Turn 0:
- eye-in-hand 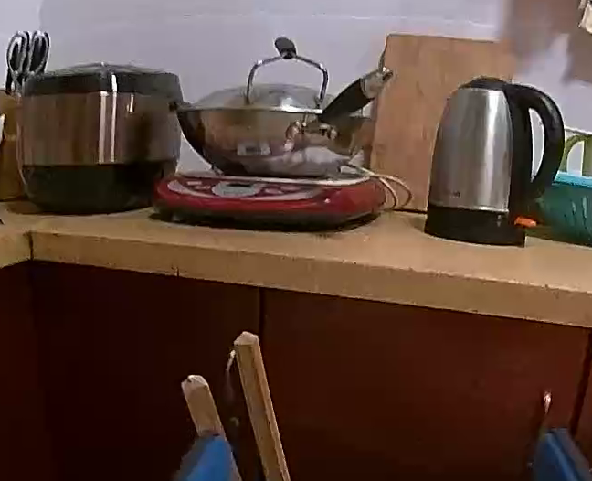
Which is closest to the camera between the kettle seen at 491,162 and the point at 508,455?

The point at 508,455 is closest.

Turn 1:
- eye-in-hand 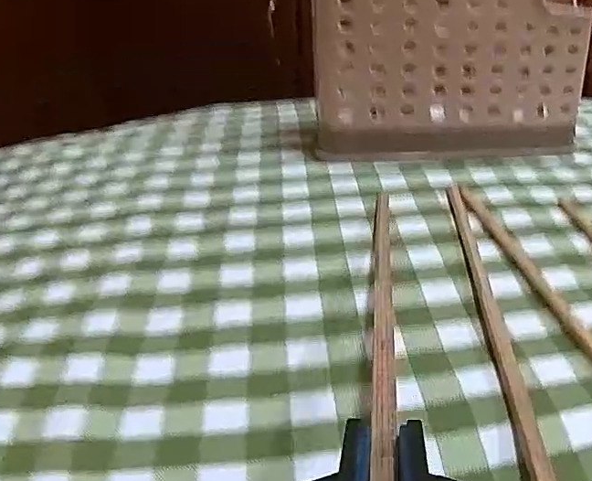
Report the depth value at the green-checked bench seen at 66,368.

Looks like 20.4 cm.

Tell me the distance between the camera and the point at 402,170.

The point at 402,170 sits about 34.5 cm away.

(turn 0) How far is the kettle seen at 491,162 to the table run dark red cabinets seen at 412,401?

Just about 34.4 cm.

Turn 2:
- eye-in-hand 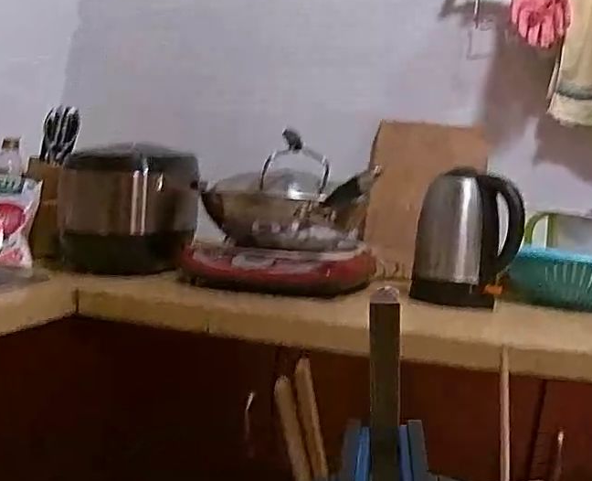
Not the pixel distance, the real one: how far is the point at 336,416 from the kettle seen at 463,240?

Somewhere around 35.8 cm.

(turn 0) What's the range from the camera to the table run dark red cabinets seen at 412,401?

Roughly 59.4 cm from the viewpoint.

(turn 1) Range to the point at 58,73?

It's about 80.1 cm away.

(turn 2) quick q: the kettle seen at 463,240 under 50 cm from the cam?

No.

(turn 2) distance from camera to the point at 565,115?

Looks like 109.5 cm.

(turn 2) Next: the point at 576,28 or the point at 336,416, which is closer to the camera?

That would be the point at 336,416.

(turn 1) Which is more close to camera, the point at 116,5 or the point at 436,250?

The nearer one is the point at 436,250.

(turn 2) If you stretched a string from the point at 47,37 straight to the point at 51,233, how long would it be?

They're about 69.6 cm apart.

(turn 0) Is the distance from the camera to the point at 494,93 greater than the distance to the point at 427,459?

Yes.

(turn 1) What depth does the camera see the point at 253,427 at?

About 17.3 cm.

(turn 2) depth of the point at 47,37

Estimated at 146.0 cm.

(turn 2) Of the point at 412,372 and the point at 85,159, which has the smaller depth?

The point at 412,372, by the look of it.

